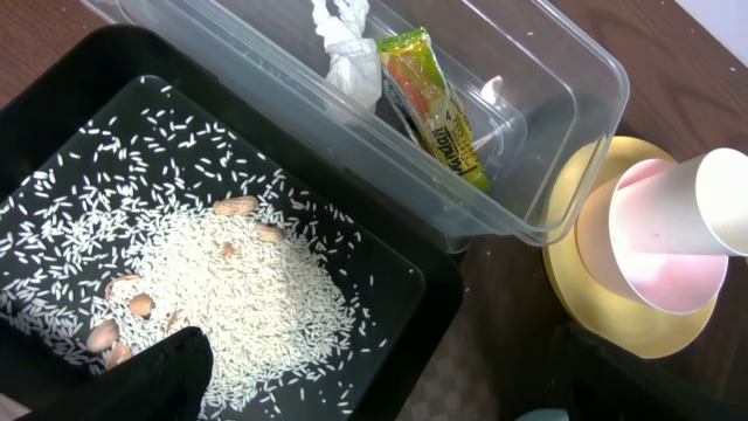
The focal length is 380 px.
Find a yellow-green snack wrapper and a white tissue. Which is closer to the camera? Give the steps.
Yellow-green snack wrapper: at (418, 92), depth ≈ 27.8 cm
White tissue: at (354, 75), depth ≈ 25.2 cm
Comparison: 25.2 < 27.8
Answer: white tissue
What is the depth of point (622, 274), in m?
0.274
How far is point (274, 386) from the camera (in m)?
0.240
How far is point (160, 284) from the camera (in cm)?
23.1
